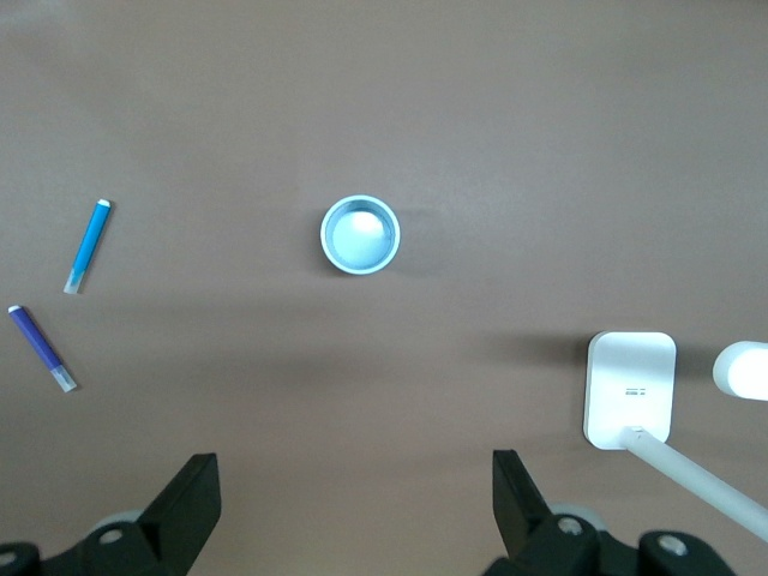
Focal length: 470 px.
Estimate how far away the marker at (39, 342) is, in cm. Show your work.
Physical size ≈ 13.2 cm
Edges: (13, 306), (72, 389)
Size in the image = √((72 − 13)² + (389 − 306)²) = 102 px
Distance = focal length × physical size / size in the image = 470 × 13.2 / 102 = 60.8 cm
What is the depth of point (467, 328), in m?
0.644
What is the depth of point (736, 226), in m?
0.644
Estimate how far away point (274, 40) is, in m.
0.596
